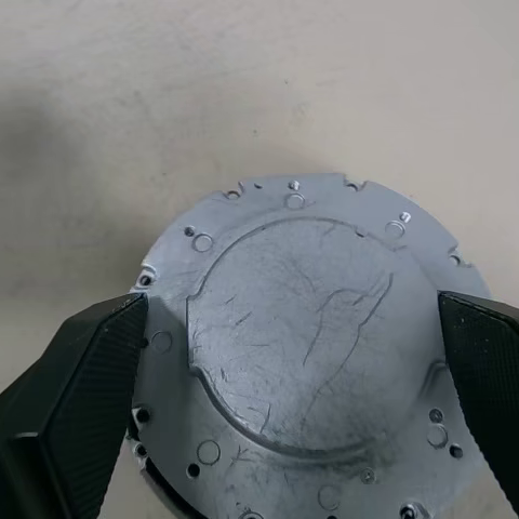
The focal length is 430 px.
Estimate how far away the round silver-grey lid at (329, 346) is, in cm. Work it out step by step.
True size ≈ 6.4 cm
Opposite edges: (149, 346), (442, 346)
Size in the image = 442 - 149 = 293 px
Distance from the camera = focal length × true size / size in the image = 430 × 6.4 / 293 = 9.4 cm
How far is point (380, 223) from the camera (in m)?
0.104
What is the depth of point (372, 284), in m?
0.096
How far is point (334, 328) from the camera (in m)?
0.092
